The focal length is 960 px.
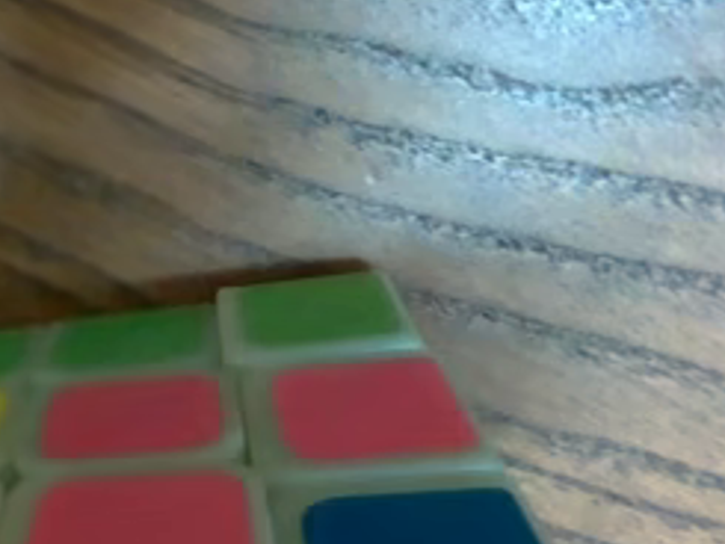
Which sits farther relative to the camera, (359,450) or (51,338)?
(51,338)

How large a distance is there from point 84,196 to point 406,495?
5.2 cm

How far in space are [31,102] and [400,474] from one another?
56mm

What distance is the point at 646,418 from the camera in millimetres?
121

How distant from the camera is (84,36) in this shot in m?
0.10

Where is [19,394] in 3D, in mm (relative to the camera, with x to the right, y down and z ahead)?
(-32, 11, 84)

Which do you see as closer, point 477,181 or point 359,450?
point 359,450

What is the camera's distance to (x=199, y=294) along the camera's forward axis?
0.11 metres

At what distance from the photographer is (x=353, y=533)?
2.57 inches

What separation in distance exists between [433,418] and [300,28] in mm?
44

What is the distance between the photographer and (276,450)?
0.07 m

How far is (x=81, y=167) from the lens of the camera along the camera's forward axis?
101 mm

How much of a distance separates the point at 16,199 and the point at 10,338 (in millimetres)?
15

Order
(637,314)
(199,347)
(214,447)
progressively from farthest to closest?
(637,314) → (199,347) → (214,447)

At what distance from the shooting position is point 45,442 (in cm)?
7.5

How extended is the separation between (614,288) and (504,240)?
1.4cm

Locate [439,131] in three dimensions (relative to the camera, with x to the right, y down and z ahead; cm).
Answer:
(0.8, -1.5, 10.6)

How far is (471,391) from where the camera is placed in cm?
11.6

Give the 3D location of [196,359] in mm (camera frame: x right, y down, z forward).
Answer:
(-16, 8, 91)

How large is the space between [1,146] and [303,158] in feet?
0.11

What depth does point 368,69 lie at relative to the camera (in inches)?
4.05

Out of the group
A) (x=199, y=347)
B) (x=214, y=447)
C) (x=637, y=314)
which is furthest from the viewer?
(x=637, y=314)

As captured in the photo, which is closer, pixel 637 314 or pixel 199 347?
pixel 199 347
